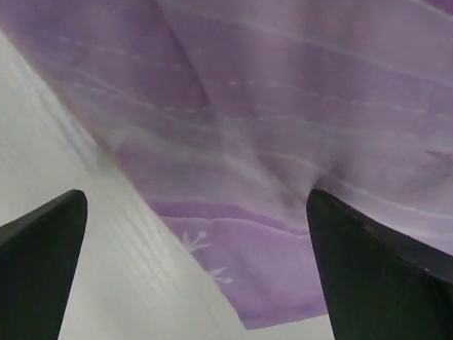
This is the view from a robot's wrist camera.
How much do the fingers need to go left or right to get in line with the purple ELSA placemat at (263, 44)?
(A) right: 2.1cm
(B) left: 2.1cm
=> A
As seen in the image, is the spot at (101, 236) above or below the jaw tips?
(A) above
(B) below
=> B
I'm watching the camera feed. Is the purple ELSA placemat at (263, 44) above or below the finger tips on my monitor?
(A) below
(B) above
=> B
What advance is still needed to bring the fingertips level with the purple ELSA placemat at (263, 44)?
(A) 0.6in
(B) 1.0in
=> A
